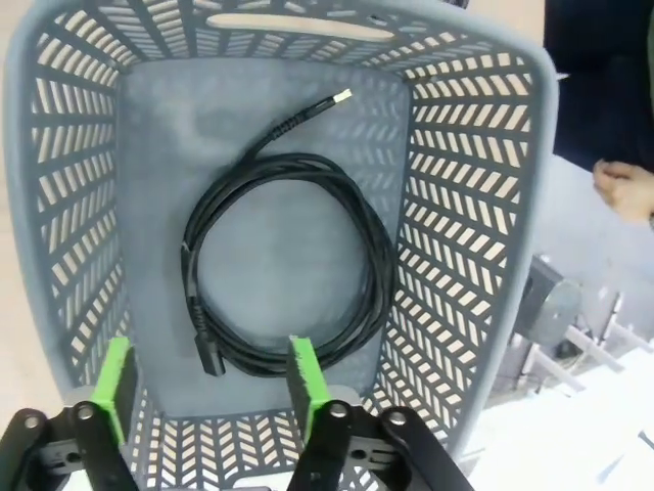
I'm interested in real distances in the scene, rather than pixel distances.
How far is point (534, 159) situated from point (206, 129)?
183 mm

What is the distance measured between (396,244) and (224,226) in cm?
12.3

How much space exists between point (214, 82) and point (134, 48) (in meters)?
0.056

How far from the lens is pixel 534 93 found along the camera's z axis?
0.141m

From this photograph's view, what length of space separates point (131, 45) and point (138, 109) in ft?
0.167

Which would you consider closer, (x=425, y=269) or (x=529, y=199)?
(x=529, y=199)

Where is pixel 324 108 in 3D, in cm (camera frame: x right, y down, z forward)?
(0.2, -9.0, 21.4)

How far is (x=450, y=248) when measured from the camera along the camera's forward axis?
0.219 m

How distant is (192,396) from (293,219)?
16.6 cm

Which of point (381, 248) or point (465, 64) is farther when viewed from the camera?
point (381, 248)

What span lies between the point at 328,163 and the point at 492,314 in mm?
132

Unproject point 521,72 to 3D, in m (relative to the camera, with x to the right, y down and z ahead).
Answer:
(0.094, -0.086, 0.142)

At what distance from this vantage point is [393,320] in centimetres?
28.6

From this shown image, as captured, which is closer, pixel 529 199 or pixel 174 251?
pixel 529 199

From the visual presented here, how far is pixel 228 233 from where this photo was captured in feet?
0.778

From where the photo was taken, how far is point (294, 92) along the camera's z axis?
0.214 m

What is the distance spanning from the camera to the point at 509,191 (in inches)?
6.69

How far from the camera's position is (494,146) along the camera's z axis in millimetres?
176

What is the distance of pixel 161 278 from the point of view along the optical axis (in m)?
0.238

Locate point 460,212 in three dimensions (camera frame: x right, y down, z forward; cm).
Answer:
(8.1, -2.6, 20.7)

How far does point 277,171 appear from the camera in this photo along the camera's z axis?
0.715 feet
